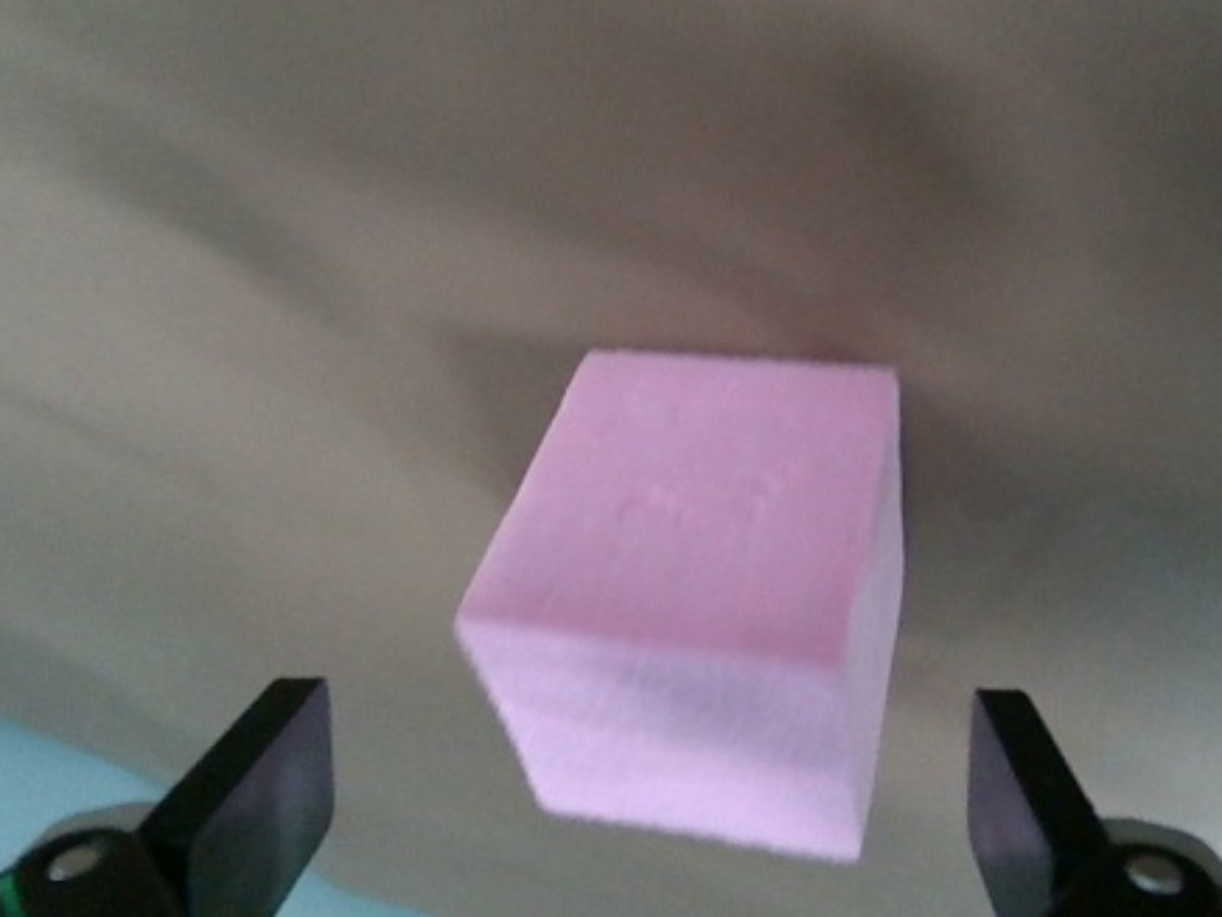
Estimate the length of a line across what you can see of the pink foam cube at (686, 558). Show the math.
Real span ≈ 7.3 cm
Edges: (646, 828), (716, 356)
Span in the image = √((716 - 646)² + (828 - 356)²) = 477 px
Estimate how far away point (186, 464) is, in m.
0.255
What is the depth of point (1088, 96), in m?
0.137
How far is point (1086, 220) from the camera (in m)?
0.149
